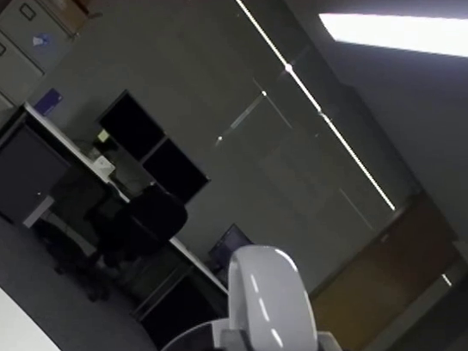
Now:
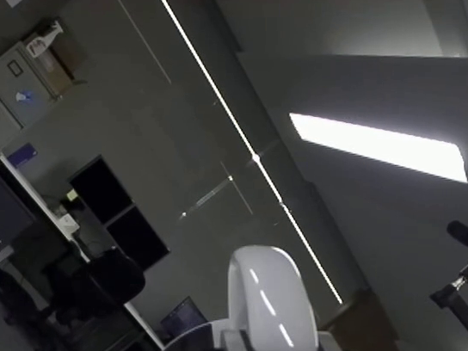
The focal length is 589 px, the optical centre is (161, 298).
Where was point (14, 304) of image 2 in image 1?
[61, 253]
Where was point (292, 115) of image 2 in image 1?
[322, 16]
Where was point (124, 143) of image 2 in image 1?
[148, 73]
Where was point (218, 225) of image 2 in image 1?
[256, 146]
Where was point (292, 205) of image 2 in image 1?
[331, 113]
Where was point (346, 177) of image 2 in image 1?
[387, 75]
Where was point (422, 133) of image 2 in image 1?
[467, 14]
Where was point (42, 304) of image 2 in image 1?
[89, 250]
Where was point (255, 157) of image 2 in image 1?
[287, 67]
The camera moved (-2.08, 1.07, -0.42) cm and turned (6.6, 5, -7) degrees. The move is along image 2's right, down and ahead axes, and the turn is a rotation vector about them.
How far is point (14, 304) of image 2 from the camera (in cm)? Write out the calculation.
In image 1: (61, 253)
Lens distortion: small
Without the rotation = (61, 253) rotated by (-6.6, -5, 7) degrees = (10, 305)
Parallax in x = 10 - 14 = -4 px, too small to triangulate
Depth ~ 445.7 cm
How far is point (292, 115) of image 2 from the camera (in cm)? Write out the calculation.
In image 1: (322, 16)
Lens distortion: small
Without the rotation = (322, 16) rotated by (-6.6, -5, 7) degrees = (289, 117)
Parallax in x = 289 - 292 = -3 px, too small to triangulate
Depth ~ 398.8 cm
